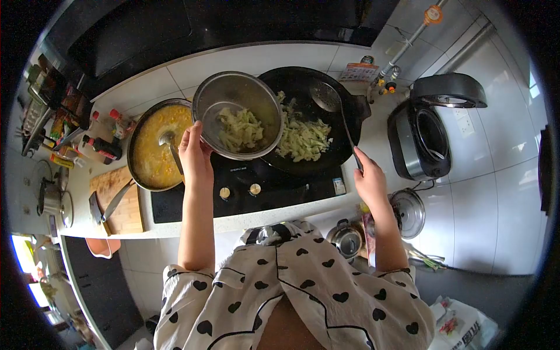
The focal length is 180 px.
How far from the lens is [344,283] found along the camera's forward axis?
0.217m

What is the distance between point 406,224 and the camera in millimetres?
868

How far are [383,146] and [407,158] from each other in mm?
180

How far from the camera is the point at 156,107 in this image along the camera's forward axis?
50.5 cm

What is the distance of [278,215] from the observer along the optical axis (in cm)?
61.1

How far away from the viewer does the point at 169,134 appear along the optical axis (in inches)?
19.56

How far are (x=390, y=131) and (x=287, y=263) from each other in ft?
2.291

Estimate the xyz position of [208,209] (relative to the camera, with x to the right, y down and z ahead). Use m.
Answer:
(-0.126, 0.073, 0.312)

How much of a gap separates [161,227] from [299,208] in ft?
1.725

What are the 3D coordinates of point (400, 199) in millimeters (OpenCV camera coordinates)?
(814, 188, 951)

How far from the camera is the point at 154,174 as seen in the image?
1.520 ft

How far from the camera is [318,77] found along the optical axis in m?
0.537

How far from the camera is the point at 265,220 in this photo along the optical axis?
1.990ft

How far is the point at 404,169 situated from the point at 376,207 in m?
0.444

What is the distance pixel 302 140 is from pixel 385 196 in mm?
311

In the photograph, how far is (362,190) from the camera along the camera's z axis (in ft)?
1.097

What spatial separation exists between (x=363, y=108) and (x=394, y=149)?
30.7 cm

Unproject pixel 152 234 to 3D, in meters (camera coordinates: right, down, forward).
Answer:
(-0.473, 0.248, 0.533)
